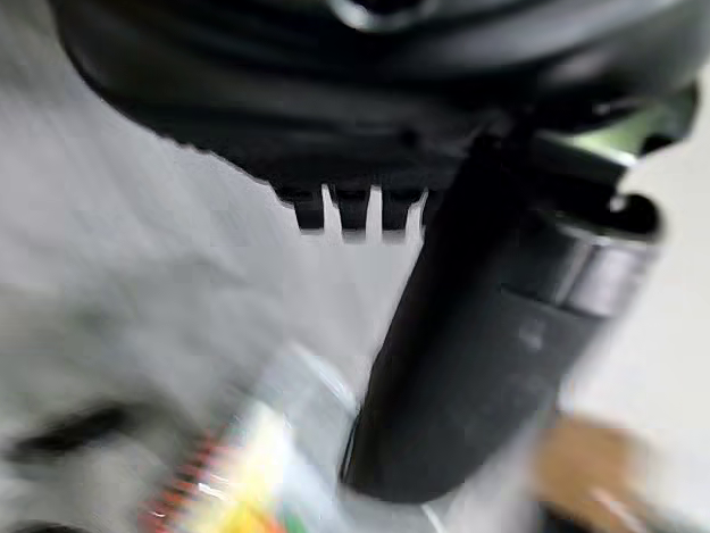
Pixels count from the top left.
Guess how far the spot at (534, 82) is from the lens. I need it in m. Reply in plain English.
The spot at (534, 82) sits 0.045 m from the camera.
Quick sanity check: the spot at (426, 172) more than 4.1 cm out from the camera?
yes
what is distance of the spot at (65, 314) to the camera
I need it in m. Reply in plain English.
The spot at (65, 314) has a depth from the camera of 0.543 m.
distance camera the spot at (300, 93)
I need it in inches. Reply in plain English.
The spot at (300, 93) appears at a camera distance of 2.1 in.
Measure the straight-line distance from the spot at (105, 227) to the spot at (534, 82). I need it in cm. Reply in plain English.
The spot at (534, 82) lies at a distance from the spot at (105, 227) of about 66.9 cm.
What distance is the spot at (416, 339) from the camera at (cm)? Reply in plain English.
The z-distance from the camera to the spot at (416, 339) is 6.7 cm.
